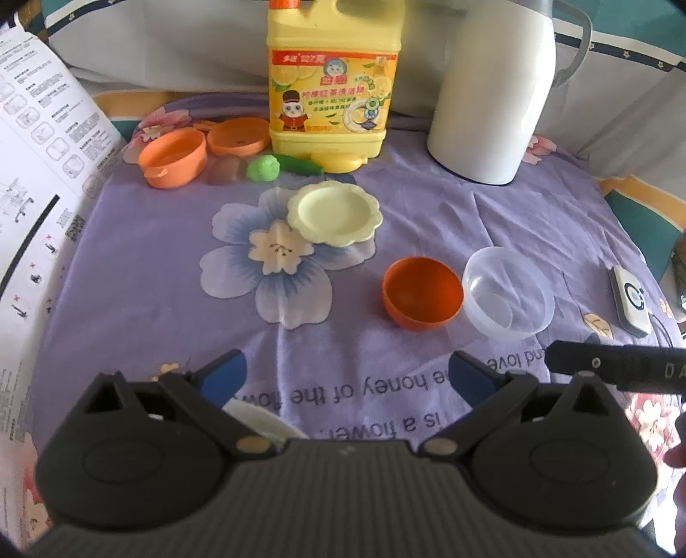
Checking the pale yellow plate near (335, 213) against the spot at (369, 150), the farther from the camera turns out to be the spot at (369, 150).
The camera sees the orange bowl near (422, 294) at a depth of 26.9 centimetres.
The worktop near (535, 223) lies at roughly 36.3 centimetres from the camera.
The extra depth of the soap jug near (332, 81) over the spot at (221, 315) is 5.3 centimetres.
The distance from the camera to the spot at (174, 100) comes out to 40.6 centimetres.
The picture puts the spot at (509, 272) at a depth of 30.3 centimetres.
